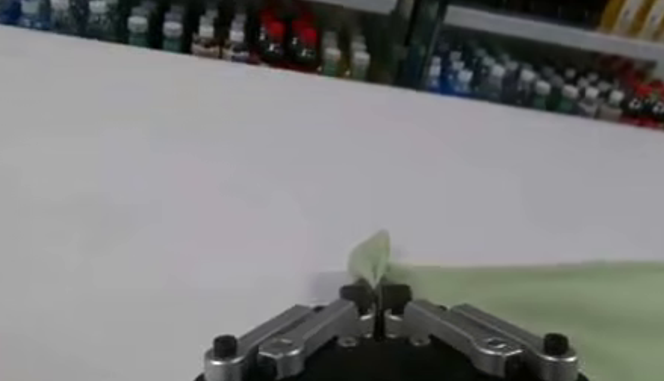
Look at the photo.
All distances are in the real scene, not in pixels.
* **distance between the spot at pixel 515,207 and the spot at pixel 148,218:** 221 millimetres.
* **camera depth of the spot at pixel 596,235:** 314 millimetres.
* **depth reading for the spot at pixel 548,274:** 270 millimetres.
* **shallower of the spot at pixel 24,192 and the spot at pixel 150,165:** The spot at pixel 24,192.
* **depth to the spot at pixel 236,284:** 225 millimetres.
* **distance between the spot at pixel 236,284 and the spot at pixel 548,274:** 166 millimetres.
